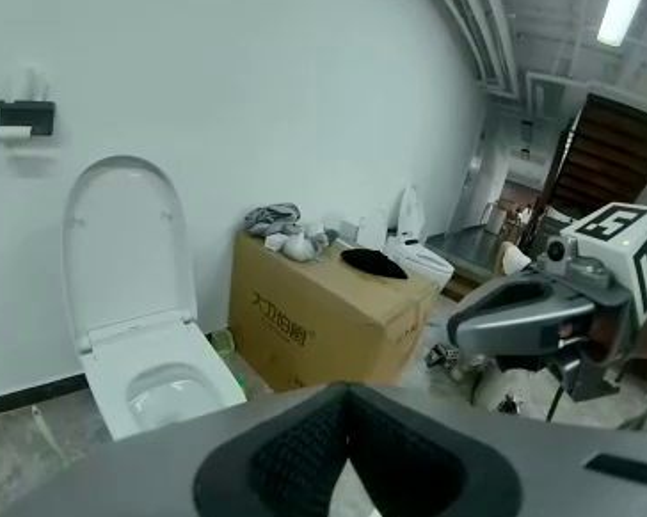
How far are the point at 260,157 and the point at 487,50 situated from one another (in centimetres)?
277.2

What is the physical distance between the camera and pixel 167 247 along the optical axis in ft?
2.682

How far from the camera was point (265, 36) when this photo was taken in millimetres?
932

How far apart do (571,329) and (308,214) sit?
1.520 metres

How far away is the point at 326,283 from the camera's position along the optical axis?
3.247 ft

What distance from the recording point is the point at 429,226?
11.210 feet

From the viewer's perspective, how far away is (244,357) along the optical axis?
1403mm

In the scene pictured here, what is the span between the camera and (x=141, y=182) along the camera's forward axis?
711 millimetres

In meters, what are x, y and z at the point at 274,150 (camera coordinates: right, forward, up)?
(-0.242, 1.242, 0.524)

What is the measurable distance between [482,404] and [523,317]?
1650 millimetres

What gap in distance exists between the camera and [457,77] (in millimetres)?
2389

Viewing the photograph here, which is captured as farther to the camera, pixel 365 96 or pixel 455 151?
pixel 455 151

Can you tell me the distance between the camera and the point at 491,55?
214.4cm

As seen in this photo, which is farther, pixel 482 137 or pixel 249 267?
pixel 482 137

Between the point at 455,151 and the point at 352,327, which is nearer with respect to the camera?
the point at 352,327

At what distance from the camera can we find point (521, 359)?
178 millimetres

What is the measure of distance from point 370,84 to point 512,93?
286.2 centimetres

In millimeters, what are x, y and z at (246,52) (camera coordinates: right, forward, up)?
(-329, 915, 836)

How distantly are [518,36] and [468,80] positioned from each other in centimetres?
79.5

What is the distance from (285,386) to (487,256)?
3.877 m

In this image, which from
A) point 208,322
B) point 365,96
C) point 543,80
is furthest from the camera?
point 543,80

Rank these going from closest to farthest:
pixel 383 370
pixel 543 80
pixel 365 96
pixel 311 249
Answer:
pixel 383 370, pixel 311 249, pixel 365 96, pixel 543 80

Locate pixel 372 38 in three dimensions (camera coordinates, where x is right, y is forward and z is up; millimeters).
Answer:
(280, 1338, 1350)
